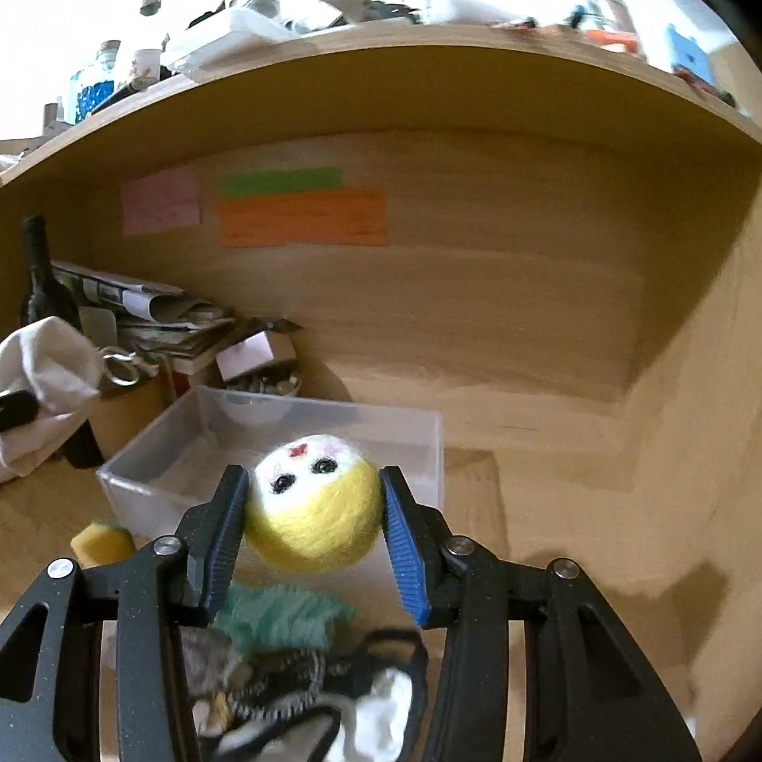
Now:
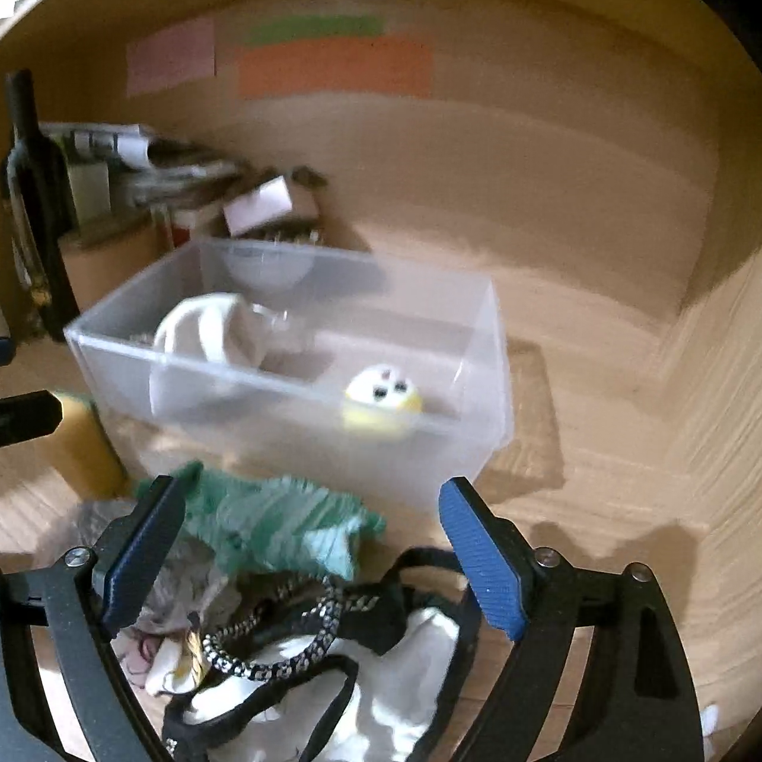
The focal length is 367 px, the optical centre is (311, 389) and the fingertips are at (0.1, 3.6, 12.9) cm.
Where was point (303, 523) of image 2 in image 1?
[295, 615]
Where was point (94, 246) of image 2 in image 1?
[111, 394]
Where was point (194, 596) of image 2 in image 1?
[218, 668]
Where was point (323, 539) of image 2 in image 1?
[309, 625]
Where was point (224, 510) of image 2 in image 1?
[237, 609]
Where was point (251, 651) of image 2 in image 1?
[262, 705]
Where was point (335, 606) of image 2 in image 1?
[320, 670]
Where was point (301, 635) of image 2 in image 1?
[297, 691]
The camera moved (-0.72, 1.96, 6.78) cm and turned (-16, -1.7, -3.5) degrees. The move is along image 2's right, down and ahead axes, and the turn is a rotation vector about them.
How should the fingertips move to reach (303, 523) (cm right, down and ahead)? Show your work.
In image 1: (295, 615)
Lens distortion: too large to triangulate
Depth: about 13.4 cm
Right of the camera: about -0.3 cm
Down from the camera: about 5.1 cm
From the fingertips = (right, down, depth) - fingertips = (-0.3, 5.1, 13.4) - (0.1, 3.6, 12.9) = (-0.4, 1.5, 0.5) cm
Between the fingers? maybe
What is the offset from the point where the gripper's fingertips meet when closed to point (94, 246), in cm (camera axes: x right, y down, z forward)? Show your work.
In image 1: (111, 394)
Lens distortion: too large to triangulate
Depth: about 23.3 cm
Right of the camera: about -16.9 cm
Down from the camera: about -11.2 cm
From the fingertips = (right, down, depth) - fingertips = (-16.9, -11.2, 23.3) - (0.1, 3.6, 12.9) = (-17.0, -14.8, 10.4) cm
Between the fingers? no
